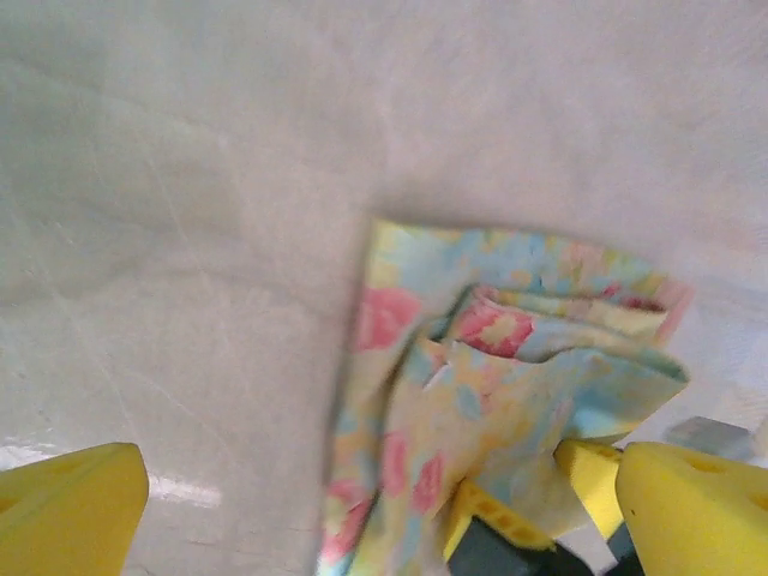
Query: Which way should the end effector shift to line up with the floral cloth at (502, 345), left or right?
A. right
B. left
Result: A.
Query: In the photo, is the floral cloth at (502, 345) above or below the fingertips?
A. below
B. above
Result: B.
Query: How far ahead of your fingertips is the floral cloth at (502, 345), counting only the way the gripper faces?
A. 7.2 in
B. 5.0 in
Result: B.
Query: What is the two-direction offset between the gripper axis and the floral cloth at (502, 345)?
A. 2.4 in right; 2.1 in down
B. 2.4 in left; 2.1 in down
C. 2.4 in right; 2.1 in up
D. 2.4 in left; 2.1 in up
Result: A.
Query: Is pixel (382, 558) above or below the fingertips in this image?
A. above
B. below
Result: B.
